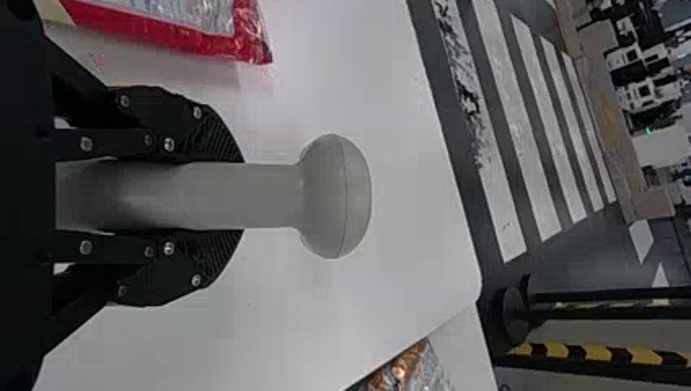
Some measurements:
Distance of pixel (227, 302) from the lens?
25.4 cm.

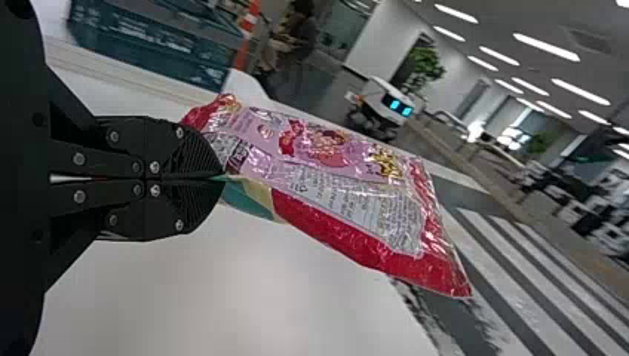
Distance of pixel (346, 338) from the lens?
38.7 cm.

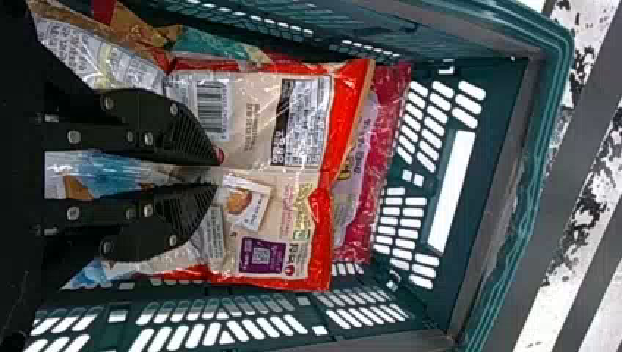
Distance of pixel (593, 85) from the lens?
156.1 cm.

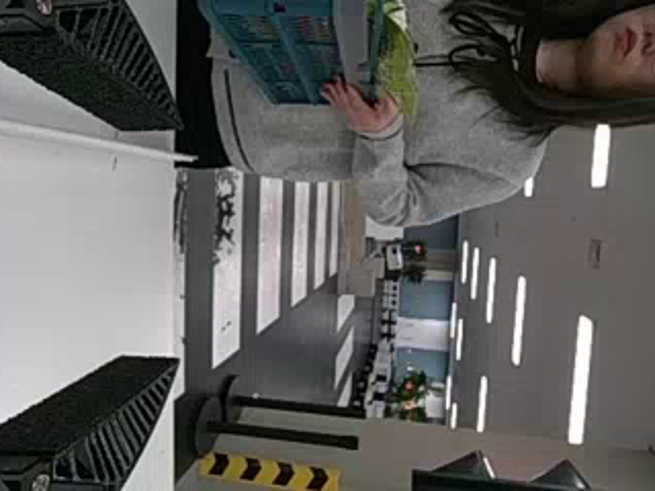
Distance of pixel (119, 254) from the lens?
58.2 cm.

